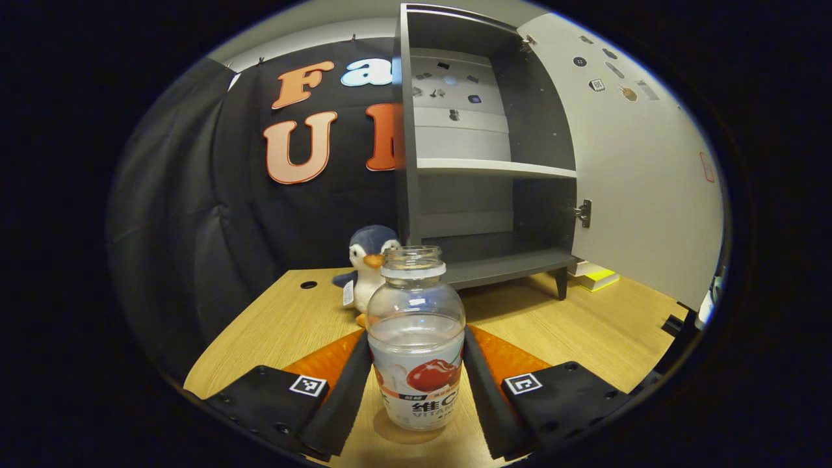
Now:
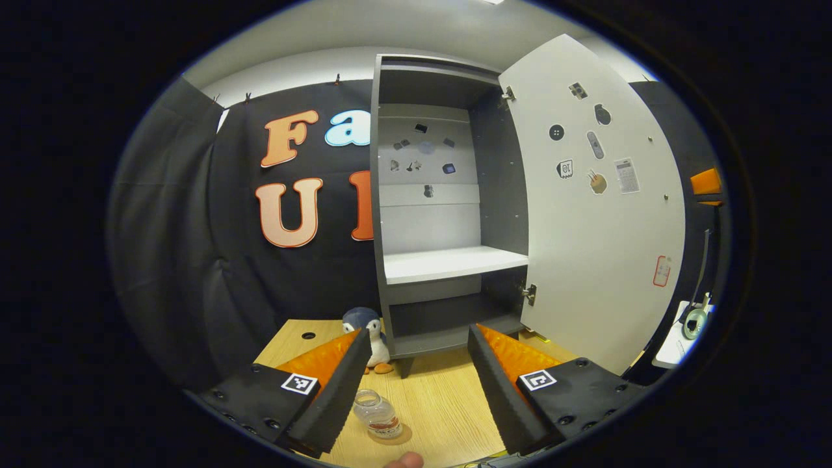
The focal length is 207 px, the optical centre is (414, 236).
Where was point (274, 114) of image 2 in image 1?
[288, 68]
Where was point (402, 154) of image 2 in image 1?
[425, 83]
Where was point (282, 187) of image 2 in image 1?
[292, 124]
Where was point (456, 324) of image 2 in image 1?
[492, 256]
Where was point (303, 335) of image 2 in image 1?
[302, 285]
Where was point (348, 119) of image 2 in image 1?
[365, 65]
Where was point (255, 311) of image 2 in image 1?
[253, 264]
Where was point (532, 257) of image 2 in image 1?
[579, 168]
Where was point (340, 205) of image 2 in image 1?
[354, 136]
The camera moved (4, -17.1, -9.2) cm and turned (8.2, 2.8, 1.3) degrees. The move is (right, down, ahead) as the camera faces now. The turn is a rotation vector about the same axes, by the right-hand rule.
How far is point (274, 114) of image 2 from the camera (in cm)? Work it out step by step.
In image 1: (288, 68)
Lens distortion: too large to triangulate
Estimated depth ≈ 71.0 cm
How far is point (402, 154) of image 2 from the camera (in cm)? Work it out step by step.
In image 1: (425, 83)
Lens distortion: too large to triangulate
Estimated depth ≈ 67.8 cm
